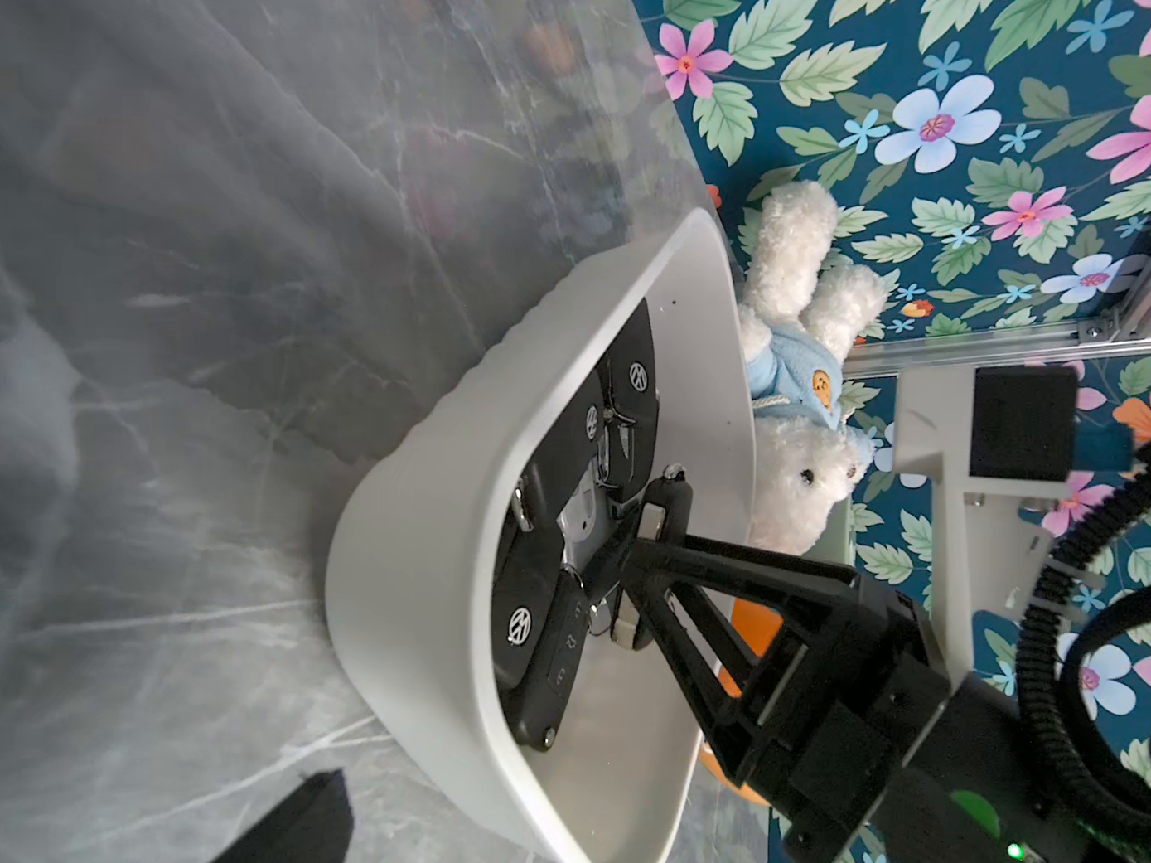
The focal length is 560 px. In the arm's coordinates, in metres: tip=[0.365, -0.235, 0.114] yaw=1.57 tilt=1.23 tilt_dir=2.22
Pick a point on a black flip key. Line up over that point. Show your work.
Black flip key: pixel (534, 706)
Spot straight below the gripper: (260, 731)
Gap right in the image ≈ 0.083 m
Gap up in the image ≈ -0.009 m (measured in the arm's xy plane; from this camera angle, the point appears above the landing spot)
Image right, in the arm's axes = (cos(yaw), sin(yaw)) = (cos(1.57), sin(1.57)) = (0.001, 1.000)
Image up, in the arm's axes = (-sin(yaw), cos(yaw)) = (-1.000, 0.001)
Move = gap right × image right + gap up × image up = 0.083 × (0.001, 1.000) + (-0.009) × (-1.000, 0.001) = (0.009, 0.083) m
Target = tip + move = (0.365, -0.235) + (0.009, 0.083) = (0.374, -0.152) m
Length of the move = √(0.009² + 0.083²) = 0.083 m
Lined up before moving (within 0.02 m)? 0.083 ≥ 0.02, so no
